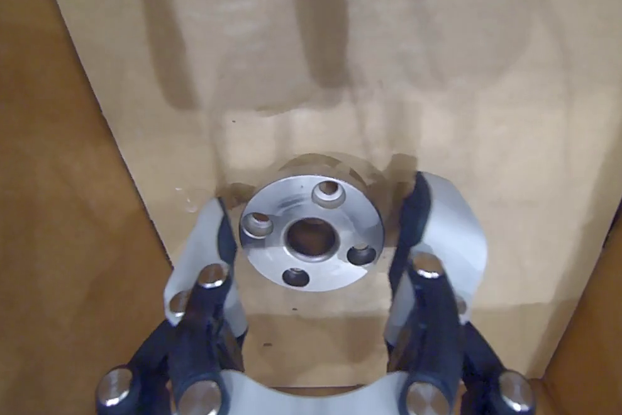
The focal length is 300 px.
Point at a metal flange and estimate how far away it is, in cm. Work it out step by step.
Pixel: (311, 231)
Edges: (239, 228), (383, 228)
Size in the image = 383 - 239 = 144 px
Physical size: about 5.2 cm
Depth = focal length * physical size / size in the image = 300 * 5.2 / 144 = 10.8 cm
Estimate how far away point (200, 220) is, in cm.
10.4
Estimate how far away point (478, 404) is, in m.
0.07
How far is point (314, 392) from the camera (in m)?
0.21
